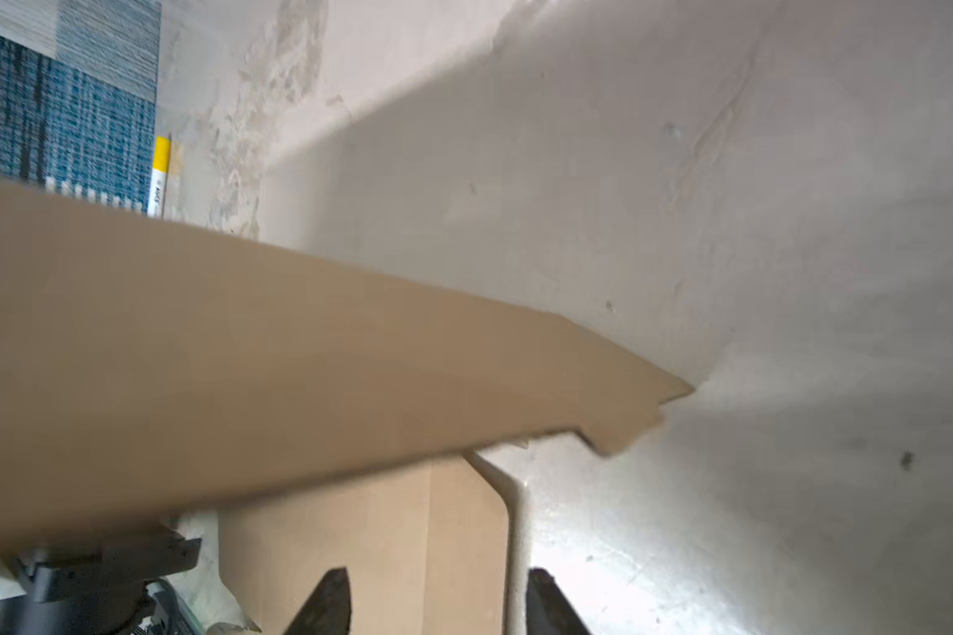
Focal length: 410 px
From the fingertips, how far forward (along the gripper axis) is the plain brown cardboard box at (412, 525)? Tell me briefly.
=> Approx. 8.5 centimeters.
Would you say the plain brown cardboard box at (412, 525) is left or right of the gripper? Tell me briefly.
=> Left!
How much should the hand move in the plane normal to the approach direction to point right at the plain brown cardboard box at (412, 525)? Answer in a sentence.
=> Move 1.3 centimeters to the left and 6.9 centimeters down.
